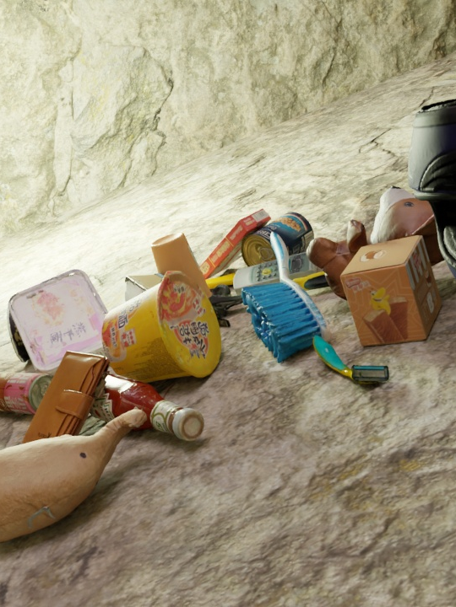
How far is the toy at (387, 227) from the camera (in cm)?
99.0
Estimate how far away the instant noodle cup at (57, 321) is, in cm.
121.4
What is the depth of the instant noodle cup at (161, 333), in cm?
101.5
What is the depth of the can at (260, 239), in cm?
131.7
